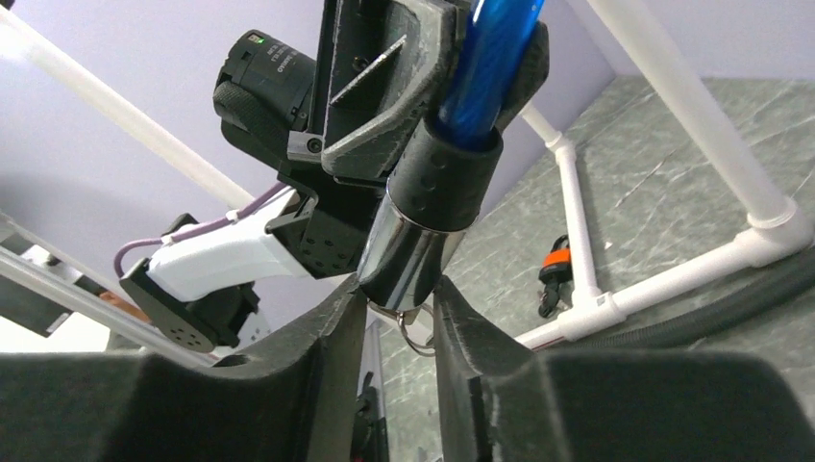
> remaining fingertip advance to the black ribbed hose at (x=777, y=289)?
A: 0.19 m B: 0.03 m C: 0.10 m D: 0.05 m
C
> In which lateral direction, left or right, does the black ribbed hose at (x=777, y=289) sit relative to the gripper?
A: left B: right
B
